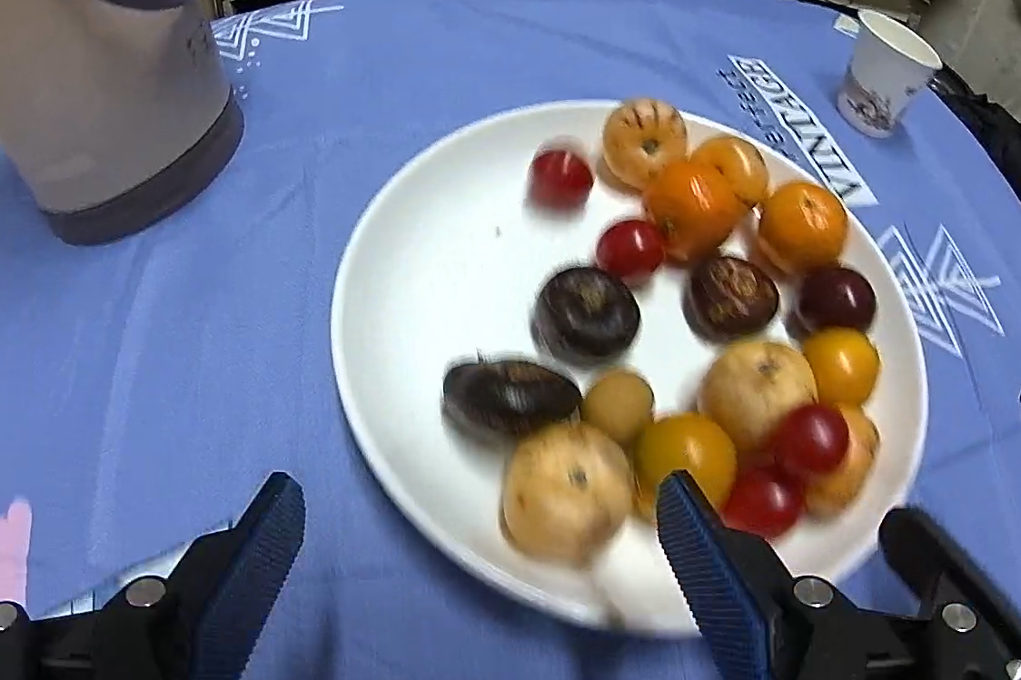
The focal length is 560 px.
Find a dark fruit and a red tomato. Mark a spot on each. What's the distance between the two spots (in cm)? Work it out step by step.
Dark fruit: pixel (588, 314), depth ≈ 21.3 cm
Red tomato: pixel (633, 249), depth ≈ 23.1 cm
Offset in the image plane ≈ 3.7 cm
Depth offset = 23.1 − 21.3 = 1.8 cm
Distance = √(offset in the image plane² + depth offset²) = √(3.7² + 1.8²) = 4.1 cm
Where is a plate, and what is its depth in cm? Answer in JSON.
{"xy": [446, 265], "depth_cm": 25.2}
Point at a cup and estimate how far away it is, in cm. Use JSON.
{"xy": [890, 64], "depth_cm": 28.7}
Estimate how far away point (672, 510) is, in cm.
11.0
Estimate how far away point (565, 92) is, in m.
0.345
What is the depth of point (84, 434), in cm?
21.4
